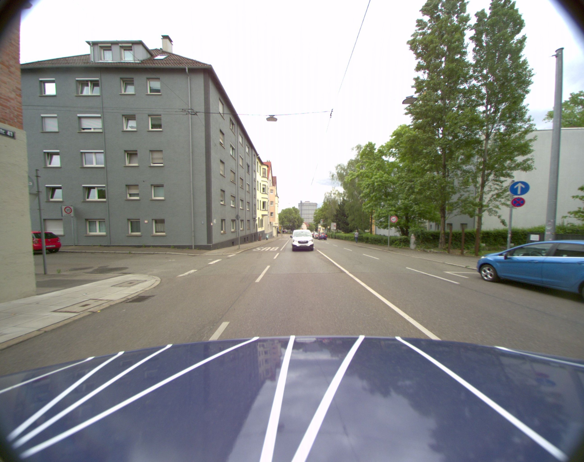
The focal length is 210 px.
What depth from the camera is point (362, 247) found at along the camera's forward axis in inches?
968

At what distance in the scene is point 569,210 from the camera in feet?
70.1

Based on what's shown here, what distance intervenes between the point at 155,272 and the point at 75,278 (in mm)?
2539

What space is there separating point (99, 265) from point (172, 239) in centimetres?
577

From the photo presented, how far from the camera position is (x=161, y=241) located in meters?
16.1

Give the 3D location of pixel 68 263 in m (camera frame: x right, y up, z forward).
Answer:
(-12.06, -1.60, 11.02)

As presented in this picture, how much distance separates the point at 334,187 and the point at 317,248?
45.1 m

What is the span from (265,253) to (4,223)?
41.0 feet

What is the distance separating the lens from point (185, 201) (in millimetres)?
15842

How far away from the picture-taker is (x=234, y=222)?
75.2 ft

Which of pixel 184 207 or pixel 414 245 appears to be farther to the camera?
pixel 414 245

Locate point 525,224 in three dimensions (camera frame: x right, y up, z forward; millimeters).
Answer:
(24428, 962, 21543)

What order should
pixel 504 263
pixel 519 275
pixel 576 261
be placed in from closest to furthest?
pixel 576 261 → pixel 519 275 → pixel 504 263

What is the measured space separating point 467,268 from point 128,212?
2272cm

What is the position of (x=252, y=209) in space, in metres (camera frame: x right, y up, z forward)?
(-6.21, 3.71, 31.43)

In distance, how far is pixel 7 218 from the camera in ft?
15.3

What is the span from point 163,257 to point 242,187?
14.7 m

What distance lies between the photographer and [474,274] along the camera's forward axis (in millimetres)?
8998

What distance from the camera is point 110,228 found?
16.0 meters

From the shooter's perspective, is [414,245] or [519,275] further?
[414,245]

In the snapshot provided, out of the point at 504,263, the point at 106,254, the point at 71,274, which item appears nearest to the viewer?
the point at 504,263

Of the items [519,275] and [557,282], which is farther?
[519,275]

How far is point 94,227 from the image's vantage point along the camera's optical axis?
16.3 metres
